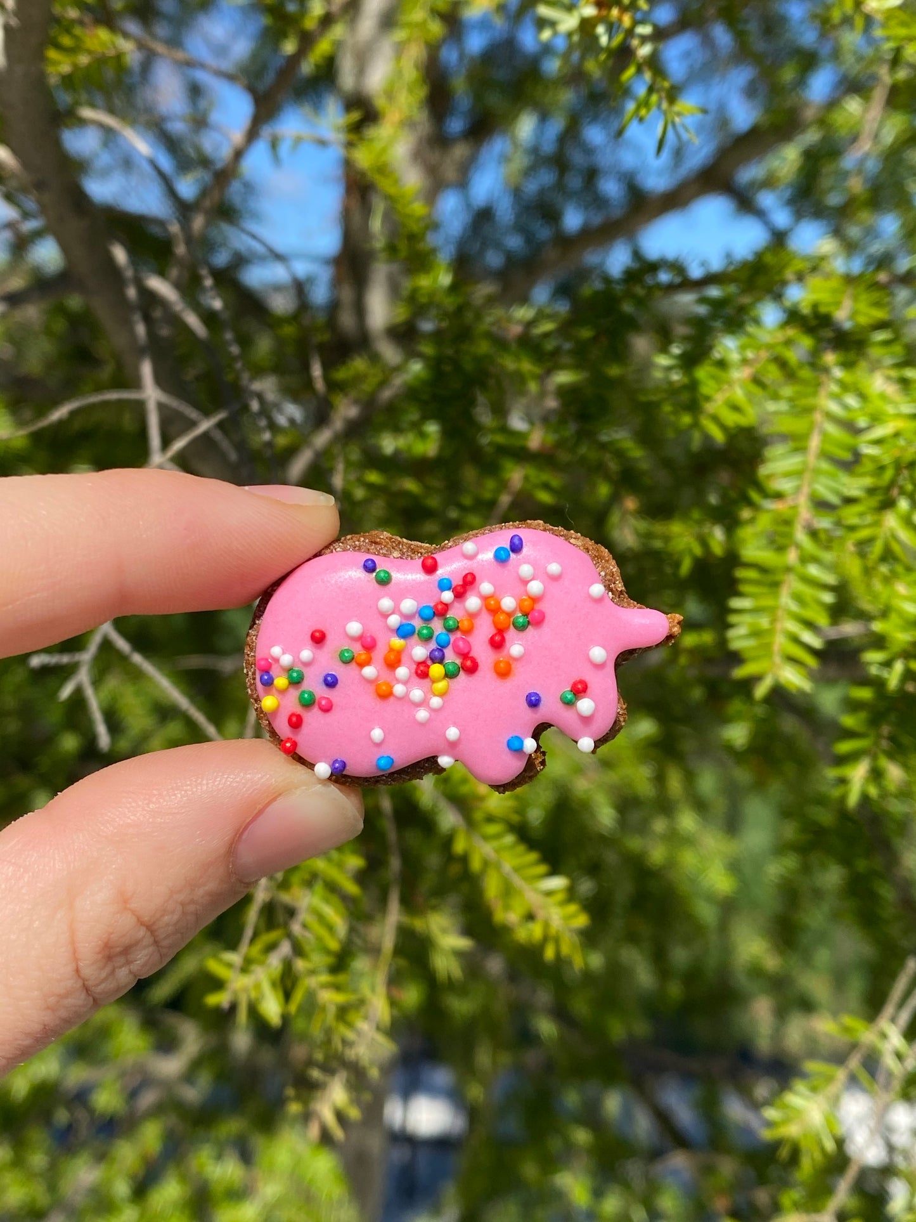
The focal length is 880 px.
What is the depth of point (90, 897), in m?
0.08
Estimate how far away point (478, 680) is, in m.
0.09
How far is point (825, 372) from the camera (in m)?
0.09
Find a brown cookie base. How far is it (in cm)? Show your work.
Pixel: (416, 550)
Endpoints: (245, 664), (681, 616)
Size in the image = √((681 − 245)² + (664 − 616)²) = 439 px
Actual size ≈ 4.6 cm
Depth = focal length × actual size / size in the image = 880 × 4.6 / 439 = 9.2 cm
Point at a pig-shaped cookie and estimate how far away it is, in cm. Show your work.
Pixel: (447, 654)
Endpoints: (250, 680), (678, 624)
Size in the image = √((678 − 250)² + (680 − 624)²) = 432 px
Actual size ≈ 4.4 cm
Depth = focal length × actual size / size in the image = 880 × 4.4 / 432 = 9.0 cm
